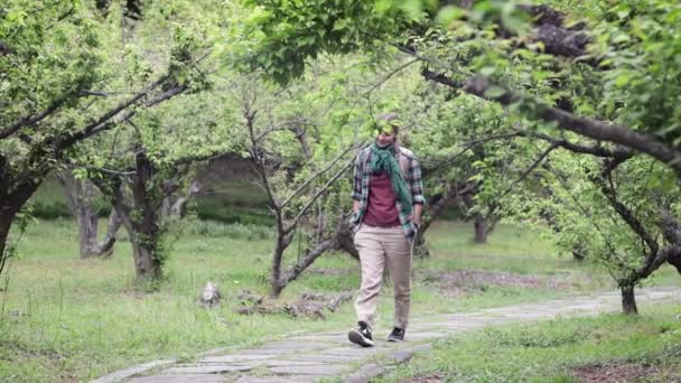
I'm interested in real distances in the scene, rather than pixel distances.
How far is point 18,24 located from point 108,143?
1549 cm

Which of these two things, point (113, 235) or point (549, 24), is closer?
point (549, 24)

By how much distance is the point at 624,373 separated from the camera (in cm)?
1452

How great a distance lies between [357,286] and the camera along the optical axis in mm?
35156

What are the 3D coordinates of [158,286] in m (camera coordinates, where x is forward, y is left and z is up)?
(31.39, 2.93, -1.52)

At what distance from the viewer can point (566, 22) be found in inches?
402

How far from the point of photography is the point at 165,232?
33031 mm

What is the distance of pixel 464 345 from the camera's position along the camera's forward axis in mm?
17828

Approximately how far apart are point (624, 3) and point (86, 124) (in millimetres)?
9953

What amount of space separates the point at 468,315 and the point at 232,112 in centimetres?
509

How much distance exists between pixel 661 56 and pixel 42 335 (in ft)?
40.4

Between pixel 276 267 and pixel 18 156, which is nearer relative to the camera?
pixel 18 156

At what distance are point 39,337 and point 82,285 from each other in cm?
1415

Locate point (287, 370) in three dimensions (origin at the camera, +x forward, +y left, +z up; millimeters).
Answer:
(14984, 409, -1372)

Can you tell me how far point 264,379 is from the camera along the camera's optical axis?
14125 mm

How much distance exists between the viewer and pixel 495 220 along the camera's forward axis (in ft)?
189

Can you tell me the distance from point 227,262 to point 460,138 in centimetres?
1206

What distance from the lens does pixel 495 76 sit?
8.45 meters

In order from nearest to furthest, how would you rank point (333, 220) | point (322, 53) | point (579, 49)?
1. point (579, 49)
2. point (322, 53)
3. point (333, 220)

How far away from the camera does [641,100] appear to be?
8227mm

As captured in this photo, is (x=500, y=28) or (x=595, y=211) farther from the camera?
(x=595, y=211)

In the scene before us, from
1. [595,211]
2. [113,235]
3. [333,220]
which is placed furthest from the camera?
[113,235]

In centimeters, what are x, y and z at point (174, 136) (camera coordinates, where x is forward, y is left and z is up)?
(2909, 248, 83)
